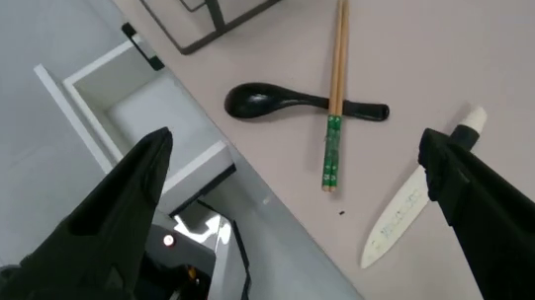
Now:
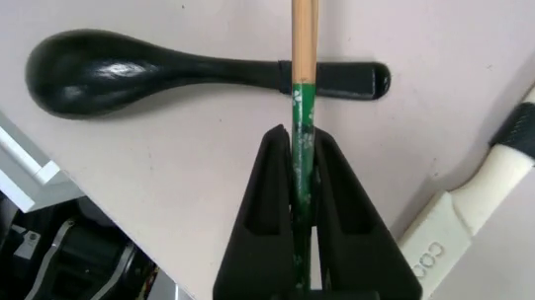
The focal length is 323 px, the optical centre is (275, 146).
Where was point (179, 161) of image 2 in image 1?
[283, 144]
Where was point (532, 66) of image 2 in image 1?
[462, 109]
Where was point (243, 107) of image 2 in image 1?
[316, 120]
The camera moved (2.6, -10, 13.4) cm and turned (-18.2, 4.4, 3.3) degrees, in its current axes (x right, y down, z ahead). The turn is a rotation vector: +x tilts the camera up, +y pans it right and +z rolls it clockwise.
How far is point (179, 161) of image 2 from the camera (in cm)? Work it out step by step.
In image 1: (283, 144)
Lens distortion: small
With the camera's turn undone = (283, 144) rotated by (18.2, -4.4, -3.3) degrees = (255, 38)
Parallax in y = 38 - 161 = -123 px
Pixels from centre = 38 - 146 = -108 px
Depth = (focal length × move down - pixels from centre × move ahead) / parallax = (323 × (-10) - (-108) × 13.4) / (-123) = (-3230 - (-1447.2)) / (-123) = -1782.8 / (-123) = 14.5 cm
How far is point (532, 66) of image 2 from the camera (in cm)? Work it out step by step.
In image 1: (462, 109)
Lens distortion: small
With the camera's turn undone = (462, 109) rotated by (18.2, -4.4, -3.3) degrees = (441, -10)
Parallax in x = 441 - 532 = -91 px
Pixels from centre = 441 - 275 = 166 px
Depth = (focal length × move right - pixels from centre × move ahead) / parallax = (323 × 2.6 - 166 × 13.4) / (-91) = (839.8 - 2224.4) / (-91) = -1384.6 / (-91) = 15.2 cm
